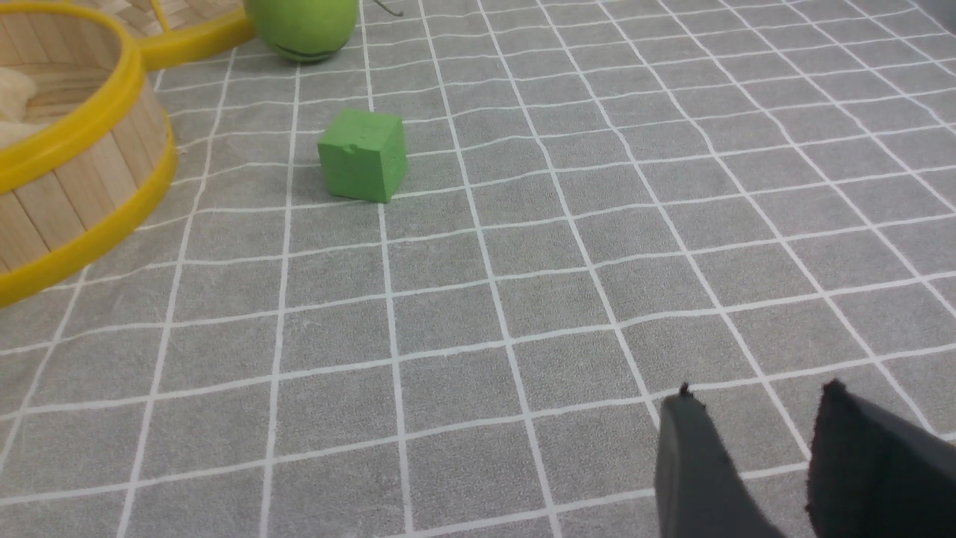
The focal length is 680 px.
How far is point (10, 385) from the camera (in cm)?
28.5
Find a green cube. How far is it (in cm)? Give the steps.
Pixel: (363, 139)
Opposite edges: (318, 149), (405, 161)
Span in pixels = √((405 − 318)² + (161 − 149)²) = 88 px
True span ≈ 4.7 cm
Depth = focal length × true span / span in pixels = 680 × 4.7 / 88 = 36.3 cm
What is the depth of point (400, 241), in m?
0.34
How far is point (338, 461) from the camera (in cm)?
25.2
